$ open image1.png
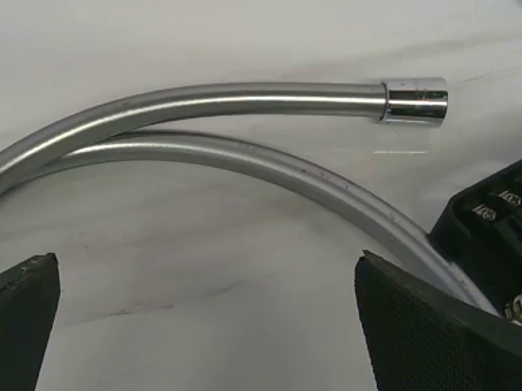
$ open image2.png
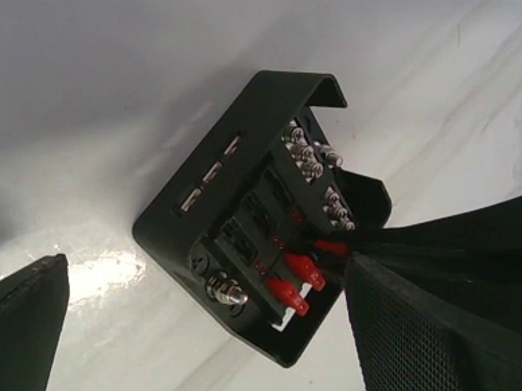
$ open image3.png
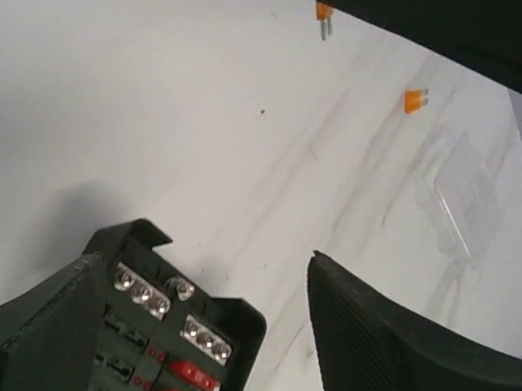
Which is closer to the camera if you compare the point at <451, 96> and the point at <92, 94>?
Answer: The point at <92, 94>.
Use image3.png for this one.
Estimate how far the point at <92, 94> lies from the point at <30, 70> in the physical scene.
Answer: Around 3 cm.
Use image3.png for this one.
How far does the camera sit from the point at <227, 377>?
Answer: Around 23 cm.
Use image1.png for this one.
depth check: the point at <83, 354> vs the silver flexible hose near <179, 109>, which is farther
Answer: That's the silver flexible hose near <179, 109>.
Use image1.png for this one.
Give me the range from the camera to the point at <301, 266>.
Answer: Somewhere near 22 cm.
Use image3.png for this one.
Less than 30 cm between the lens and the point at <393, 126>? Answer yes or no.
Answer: no
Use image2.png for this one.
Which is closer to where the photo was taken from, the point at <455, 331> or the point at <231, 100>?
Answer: The point at <455, 331> is in front.
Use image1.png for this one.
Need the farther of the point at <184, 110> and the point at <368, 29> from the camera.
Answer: That's the point at <368, 29>.
